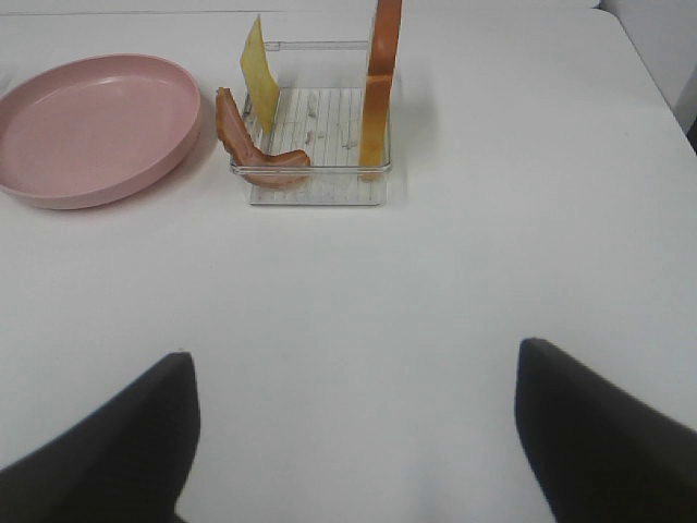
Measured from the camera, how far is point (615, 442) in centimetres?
8.1

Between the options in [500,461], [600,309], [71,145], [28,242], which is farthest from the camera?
[71,145]

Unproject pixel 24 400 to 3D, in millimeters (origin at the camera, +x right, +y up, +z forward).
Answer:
(-219, -107, 372)

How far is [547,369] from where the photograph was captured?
10.3 cm

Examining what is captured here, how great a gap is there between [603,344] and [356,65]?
359 millimetres

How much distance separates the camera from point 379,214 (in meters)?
0.470

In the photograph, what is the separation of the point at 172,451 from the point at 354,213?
37.6 centimetres

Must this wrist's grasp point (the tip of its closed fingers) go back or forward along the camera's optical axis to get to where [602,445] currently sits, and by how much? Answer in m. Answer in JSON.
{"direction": "back", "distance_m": 0.035}

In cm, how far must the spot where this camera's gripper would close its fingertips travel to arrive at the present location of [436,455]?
24.8

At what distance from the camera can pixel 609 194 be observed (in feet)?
1.563

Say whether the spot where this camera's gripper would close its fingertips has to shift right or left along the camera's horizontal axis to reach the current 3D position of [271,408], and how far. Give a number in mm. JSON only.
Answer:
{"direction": "left", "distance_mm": 51}

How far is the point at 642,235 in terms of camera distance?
446 mm

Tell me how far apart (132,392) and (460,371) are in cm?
30.8

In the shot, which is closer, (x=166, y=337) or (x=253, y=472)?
(x=253, y=472)

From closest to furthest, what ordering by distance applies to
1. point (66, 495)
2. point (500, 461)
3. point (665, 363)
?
point (66, 495) < point (500, 461) < point (665, 363)

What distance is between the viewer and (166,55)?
63.2 cm

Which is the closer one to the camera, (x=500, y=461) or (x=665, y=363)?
(x=500, y=461)

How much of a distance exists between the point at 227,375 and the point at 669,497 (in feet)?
1.116

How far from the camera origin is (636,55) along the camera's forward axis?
605 millimetres

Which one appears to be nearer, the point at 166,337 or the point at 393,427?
the point at 393,427

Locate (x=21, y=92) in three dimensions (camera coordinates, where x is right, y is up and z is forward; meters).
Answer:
(-0.328, 0.150, 0.551)

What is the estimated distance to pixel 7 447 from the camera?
1.156ft

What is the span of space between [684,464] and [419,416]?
0.977 ft

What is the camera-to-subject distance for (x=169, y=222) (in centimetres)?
47.1

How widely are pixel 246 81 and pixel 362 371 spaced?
10.90 inches

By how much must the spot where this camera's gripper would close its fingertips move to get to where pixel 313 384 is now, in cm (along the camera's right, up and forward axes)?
(-2.4, -6.6, 25.2)

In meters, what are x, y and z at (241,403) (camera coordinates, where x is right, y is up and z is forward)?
(-0.072, -0.108, 0.366)
